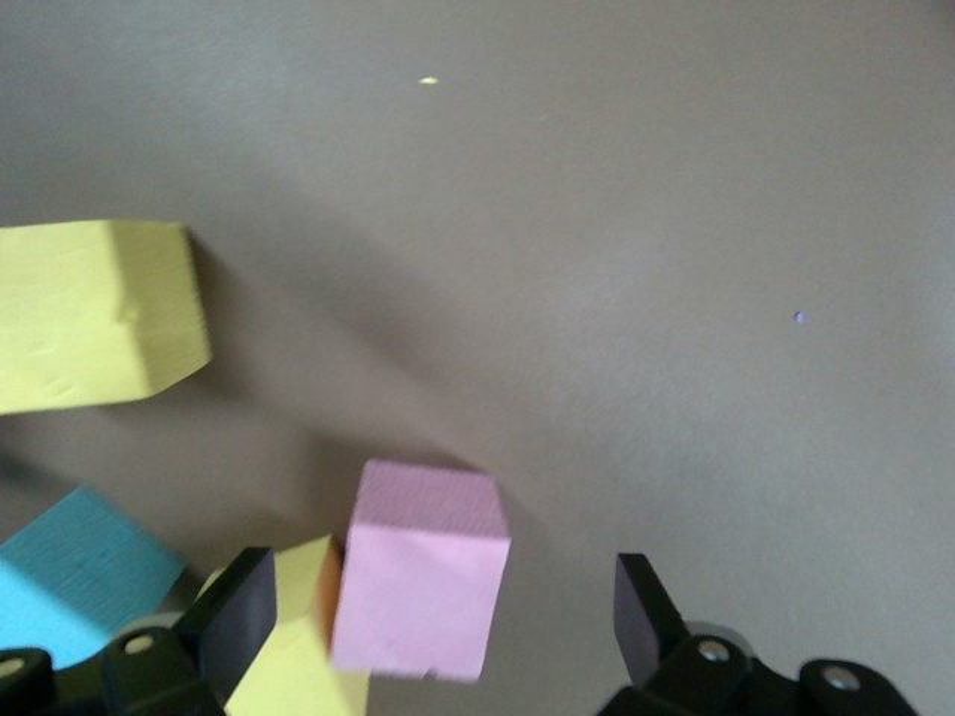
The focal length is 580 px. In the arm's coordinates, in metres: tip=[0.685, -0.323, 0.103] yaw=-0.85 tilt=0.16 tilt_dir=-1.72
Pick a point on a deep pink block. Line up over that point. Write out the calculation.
Deep pink block: at (429, 540)
Going straight down, the gripper lands at: (435, 451)
Gap right in the picture ≈ -0.005 m
Gap up in the picture ≈ -0.013 m
Picture right, in the arm's axes = (cos(yaw), sin(yaw)) = (cos(-0.85), sin(-0.85)) = (0.660, -0.751)
Picture up, in the arm's axes = (-sin(yaw), cos(yaw)) = (0.751, 0.660)
Move = gap right × picture right + gap up × picture up = -0.005 × (0.660, -0.751) + (-0.013) × (0.751, 0.660) = (-0.013, -0.005) m
New position = tip + move = (0.685, -0.323) + (-0.013, -0.005) = (0.672, -0.328) m
Length of the move = √((-0.013)² + (-0.005)²) = 0.014 m
Lined up before moving (within 0.02 m)? 0.014 < 0.02, so yes
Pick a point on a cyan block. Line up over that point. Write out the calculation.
Cyan block: at (84, 570)
Going straight down, the gripper lands at: (435, 451)
Gap right in the picture ≈ -0.140 m
Gap up in the picture ≈ -0.027 m
Picture right, in the arm's axes = (cos(yaw), sin(yaw)) = (cos(-0.85), sin(-0.85)) = (0.660, -0.751)
Picture up, in the arm's axes = (-sin(yaw), cos(yaw)) = (0.751, 0.660)
Move = gap right × picture right + gap up × picture up = -0.140 × (0.660, -0.751) + (-0.027) × (0.751, 0.660) = (-0.113, 0.087) m
New position = tip + move = (0.685, -0.323) + (-0.113, 0.087) = (0.572, -0.236) m
Length of the move = √((-0.113)² + 0.087²) = 0.143 m
Lined up before moving (within 0.02 m)? 0.143 ≥ 0.02, so no
